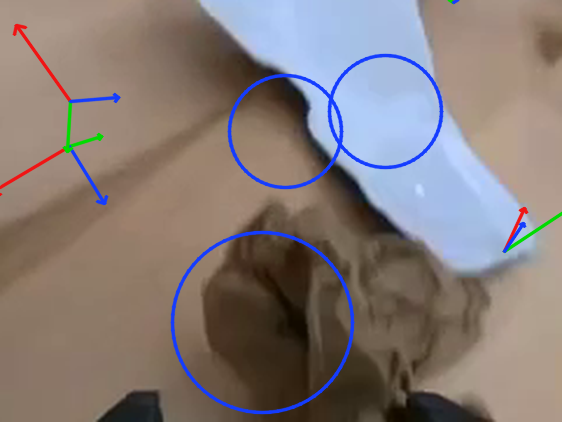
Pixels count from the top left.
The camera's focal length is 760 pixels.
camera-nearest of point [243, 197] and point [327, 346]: Point [327, 346].
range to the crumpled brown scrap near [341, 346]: 0.114m.
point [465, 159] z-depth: 0.207m.
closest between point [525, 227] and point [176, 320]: Point [176, 320].
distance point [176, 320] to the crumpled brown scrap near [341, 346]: 0.047m.
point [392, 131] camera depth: 0.206m.
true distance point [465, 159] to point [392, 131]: 0.021m.
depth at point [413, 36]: 0.227m.
